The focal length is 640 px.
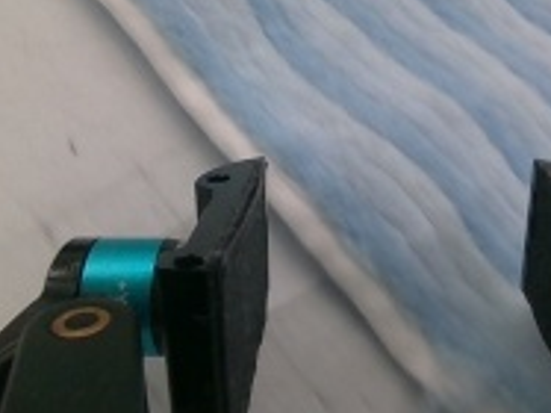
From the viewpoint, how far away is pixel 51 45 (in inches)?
5.46

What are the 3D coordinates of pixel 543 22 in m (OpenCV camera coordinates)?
(0.065, -0.045, 0.148)

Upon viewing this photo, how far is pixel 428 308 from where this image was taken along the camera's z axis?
11.3 centimetres

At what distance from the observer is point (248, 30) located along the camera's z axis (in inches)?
5.66

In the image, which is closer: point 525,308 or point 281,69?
point 525,308

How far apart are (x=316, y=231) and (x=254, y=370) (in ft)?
0.099

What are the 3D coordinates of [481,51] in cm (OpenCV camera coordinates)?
(4.8, -3.6, 14.3)

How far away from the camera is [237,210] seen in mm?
82

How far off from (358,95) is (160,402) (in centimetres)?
7.6

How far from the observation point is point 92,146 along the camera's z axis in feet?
0.416

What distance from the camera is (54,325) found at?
6.8cm

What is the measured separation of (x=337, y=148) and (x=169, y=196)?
1.34 inches

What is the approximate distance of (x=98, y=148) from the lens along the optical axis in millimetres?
126

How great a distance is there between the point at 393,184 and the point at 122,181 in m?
0.052

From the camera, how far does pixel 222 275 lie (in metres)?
0.071

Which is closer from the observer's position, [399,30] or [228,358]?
[228,358]

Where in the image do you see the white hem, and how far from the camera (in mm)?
[302,219], 121 mm

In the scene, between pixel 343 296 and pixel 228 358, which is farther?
pixel 343 296
